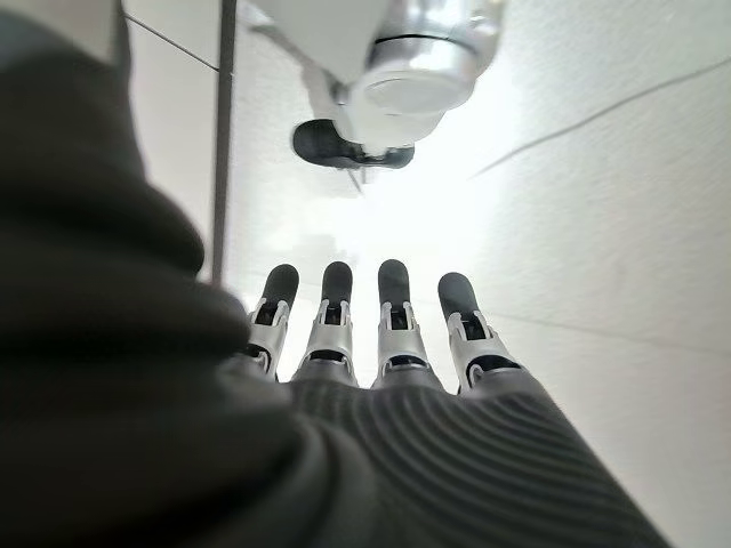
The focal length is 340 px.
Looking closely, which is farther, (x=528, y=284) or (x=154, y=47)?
(x=528, y=284)

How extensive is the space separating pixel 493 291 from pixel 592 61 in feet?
1.005

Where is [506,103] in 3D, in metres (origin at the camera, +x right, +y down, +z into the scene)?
(0.214, -0.222, 0.432)

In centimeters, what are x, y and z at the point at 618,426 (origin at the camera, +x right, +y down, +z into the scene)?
(42.4, 22.4, 51.2)

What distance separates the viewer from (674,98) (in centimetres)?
40.4

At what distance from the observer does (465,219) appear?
47.4cm

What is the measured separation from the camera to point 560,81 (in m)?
0.417

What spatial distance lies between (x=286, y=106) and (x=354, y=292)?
282mm

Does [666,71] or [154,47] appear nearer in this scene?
[154,47]

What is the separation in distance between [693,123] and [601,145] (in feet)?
0.359

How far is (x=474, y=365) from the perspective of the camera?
0.089m

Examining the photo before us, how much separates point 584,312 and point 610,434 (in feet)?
0.673

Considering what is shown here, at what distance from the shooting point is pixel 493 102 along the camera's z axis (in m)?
0.433

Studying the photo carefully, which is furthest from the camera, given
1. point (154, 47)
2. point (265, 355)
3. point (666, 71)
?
point (666, 71)

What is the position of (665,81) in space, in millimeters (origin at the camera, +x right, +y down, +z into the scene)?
(396, -239, 401)

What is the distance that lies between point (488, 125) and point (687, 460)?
59.1cm

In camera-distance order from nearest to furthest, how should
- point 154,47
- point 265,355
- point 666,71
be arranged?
point 265,355 → point 154,47 → point 666,71

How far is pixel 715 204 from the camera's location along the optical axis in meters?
0.423

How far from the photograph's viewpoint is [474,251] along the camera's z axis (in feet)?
1.584

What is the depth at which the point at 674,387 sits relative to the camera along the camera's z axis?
1.594ft

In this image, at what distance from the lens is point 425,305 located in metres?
0.511

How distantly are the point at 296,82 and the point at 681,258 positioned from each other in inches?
22.16
